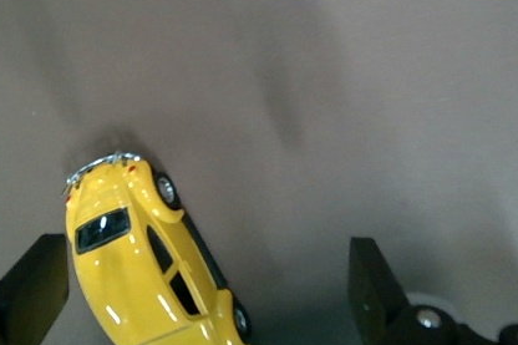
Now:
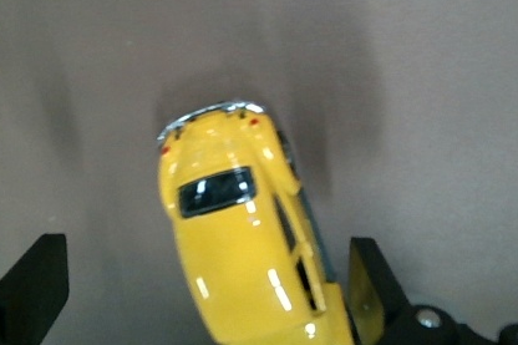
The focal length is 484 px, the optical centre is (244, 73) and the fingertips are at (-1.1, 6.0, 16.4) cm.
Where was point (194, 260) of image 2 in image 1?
[89, 287]
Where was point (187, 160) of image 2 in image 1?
[82, 206]
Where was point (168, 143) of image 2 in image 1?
[71, 193]
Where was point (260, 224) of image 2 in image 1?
[139, 252]
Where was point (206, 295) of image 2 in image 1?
[102, 312]
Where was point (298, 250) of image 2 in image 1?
[174, 268]
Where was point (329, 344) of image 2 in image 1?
[216, 340]
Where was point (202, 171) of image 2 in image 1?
[92, 214]
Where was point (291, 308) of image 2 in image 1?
[173, 316]
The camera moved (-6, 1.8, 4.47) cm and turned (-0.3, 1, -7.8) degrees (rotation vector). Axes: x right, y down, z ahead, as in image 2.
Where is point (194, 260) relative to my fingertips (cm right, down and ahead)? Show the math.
Same point in image 1: (89, 287)
Lens distortion: small
Without the rotation = (89, 287) rotated by (0.3, -1, 7.8) degrees = (52, 262)
Disparity in x = 52 - 194 = -142 px
Pixels from centre = 52 - 244 = -192 px
Depth = (focal length * move right - pixels from centre * move ahead) / disparity = (484 * (-6) - (-192) * 4.47) / (-142) = (-2904 - (-858.24)) / (-142) = -2045.76 / (-142) = 14.4 cm
Right of the camera = (x - centre x) * depth / focal length = (194 - 244) * 14.4 / 484 = -1.5 cm
Down from the camera = (y - centre y) * depth / focal length = (260 - 73) * 14.4 / 484 = 5.6 cm
Offset = (right, down, depth) - fingertips = (-1.5, 5.6, 14.4) - (-1.1, 6.0, 16.4) = (-0.4, -0.4, -2.0) cm
Between the fingers? yes
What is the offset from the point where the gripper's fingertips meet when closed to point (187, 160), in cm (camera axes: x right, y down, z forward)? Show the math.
Same point in image 1: (82, 206)
Lens distortion: small
Without the rotation = (82, 206) rotated by (0.3, -1, 7.8) degrees = (56, 180)
Disparity in x = 56 - 187 = -131 px
Pixels from centre = 56 - 244 = -188 px
Depth = (focal length * move right - pixels from centre * move ahead) / disparity = (484 * (-6) - (-188) * 4.47) / (-131) = (-2904 - (-840.36)) / (-131) = -2063.64 / (-131) = 15.8 cm
Right of the camera = (x - centre x) * depth / focal length = (187 - 244) * 15.8 / 484 = -1.9 cm
Down from the camera = (y - centre y) * depth / focal length = (160 - 73) * 15.8 / 484 = 2.8 cm
Offset = (right, down, depth) - fingertips = (-1.9, 2.8, 15.8) - (-1.1, 6.0, 16.4) = (-0.8, -3.2, -0.6) cm
Between the fingers? no
